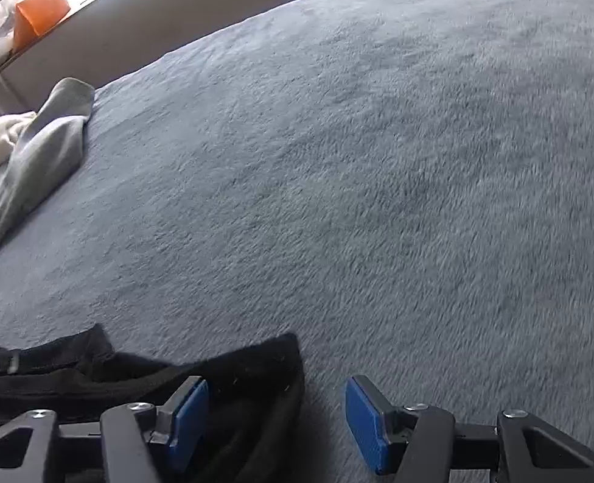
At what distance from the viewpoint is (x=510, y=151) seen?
0.219 metres

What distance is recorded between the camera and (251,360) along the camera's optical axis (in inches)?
6.18

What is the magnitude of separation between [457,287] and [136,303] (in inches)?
7.03

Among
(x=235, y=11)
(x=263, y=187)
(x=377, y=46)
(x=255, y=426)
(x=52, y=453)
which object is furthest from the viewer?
(x=235, y=11)

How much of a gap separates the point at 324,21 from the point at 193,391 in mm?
458

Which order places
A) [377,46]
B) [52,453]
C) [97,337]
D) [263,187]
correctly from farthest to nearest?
1. [377,46]
2. [263,187]
3. [97,337]
4. [52,453]

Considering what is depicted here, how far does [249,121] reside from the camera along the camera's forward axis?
0.356m

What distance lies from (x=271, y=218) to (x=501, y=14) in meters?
0.279

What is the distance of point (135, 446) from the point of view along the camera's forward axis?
0.074 metres

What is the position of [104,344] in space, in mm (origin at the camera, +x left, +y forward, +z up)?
(103, 225, -54)

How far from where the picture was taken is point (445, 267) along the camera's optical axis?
0.188 metres

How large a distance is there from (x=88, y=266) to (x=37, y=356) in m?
0.079

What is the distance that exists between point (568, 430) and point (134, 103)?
1.879ft

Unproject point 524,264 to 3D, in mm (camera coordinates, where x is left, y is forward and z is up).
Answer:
(-95, 173, -8)

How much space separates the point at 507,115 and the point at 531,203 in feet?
0.250

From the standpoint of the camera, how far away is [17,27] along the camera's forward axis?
4.208 ft

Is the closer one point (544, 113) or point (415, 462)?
point (415, 462)

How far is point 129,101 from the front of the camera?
56.3cm

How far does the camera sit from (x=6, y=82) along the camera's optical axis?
134.9 cm

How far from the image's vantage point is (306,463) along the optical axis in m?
0.146

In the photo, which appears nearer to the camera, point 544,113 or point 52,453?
point 52,453

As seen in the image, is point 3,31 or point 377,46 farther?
point 3,31

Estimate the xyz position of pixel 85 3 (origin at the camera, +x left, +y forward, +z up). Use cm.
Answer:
(65.5, 119.4, 77.2)
